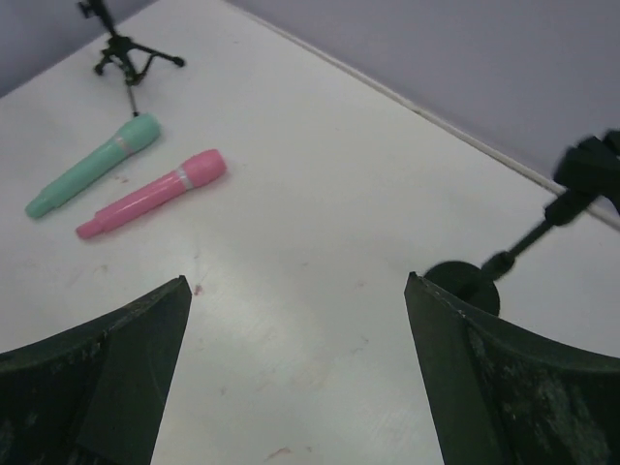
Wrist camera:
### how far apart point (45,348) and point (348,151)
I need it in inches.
22.9 in.

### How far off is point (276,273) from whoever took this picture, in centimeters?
53.8 cm.

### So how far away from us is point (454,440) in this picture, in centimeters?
10.0 cm.

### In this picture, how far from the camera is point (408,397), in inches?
18.4 in.

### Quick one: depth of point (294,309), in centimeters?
51.5 cm.

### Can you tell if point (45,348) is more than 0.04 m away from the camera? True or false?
True.

